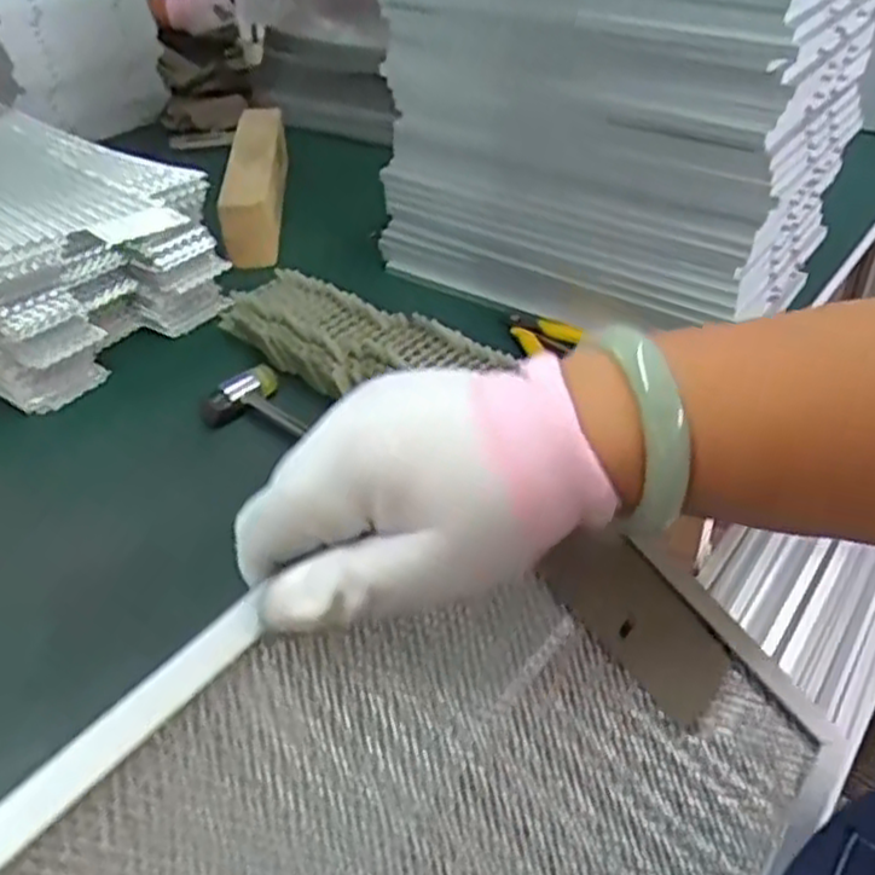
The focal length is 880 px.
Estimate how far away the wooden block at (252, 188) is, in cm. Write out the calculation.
Edge pixels: (260, 108), (243, 269)
Physical size ~ 16.8 cm
Size in pixels = sqrt((260 - 243)**2 + (269 - 108)**2) = 162 px
Depth = focal length * physical size / size in pixels = 880 * 16.8 / 162 = 91.3 cm
